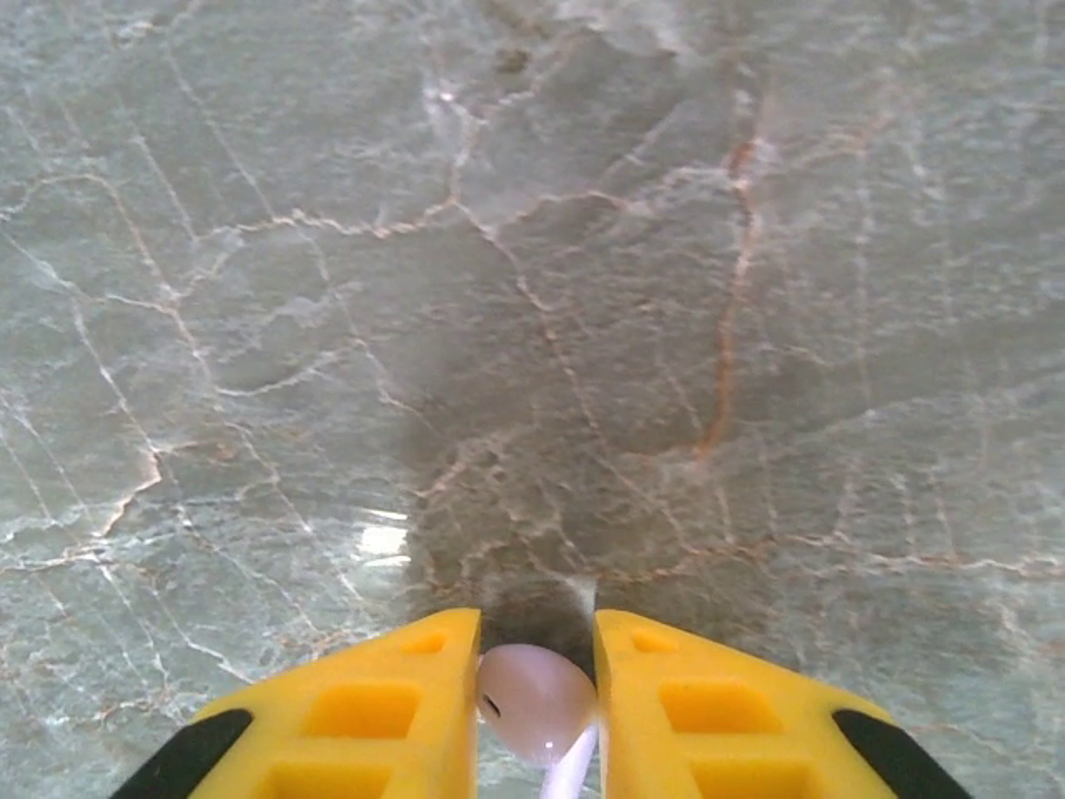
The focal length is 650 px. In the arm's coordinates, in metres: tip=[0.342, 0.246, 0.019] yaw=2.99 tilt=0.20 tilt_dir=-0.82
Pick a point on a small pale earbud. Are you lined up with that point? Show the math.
Small pale earbud: pixel (533, 701)
Where the gripper would land: (541, 638)
Gap right in the image ~ 0.000 m
Gap up in the image ~ -0.005 m
Image right, in the arm's axes = (cos(yaw), sin(yaw)) = (cos(2.99), sin(2.99)) = (-0.989, 0.151)
Image up, in the arm's axes = (-sin(yaw), cos(yaw)) = (-0.151, -0.989)
Move = gap right * image right + gap up * image up = 0.000 * (-0.989, 0.151) + (-0.005) * (-0.151, -0.989) = (0.001, 0.005) m
Goal = tip + move = (0.342, 0.246) + (0.001, 0.005) = (0.343, 0.251) m
Length of the move = sqrt(0.001**2 + 0.005**2) = 0.005 m
Lined up (within 0.02 m)? 0.005 < 0.02, so yes
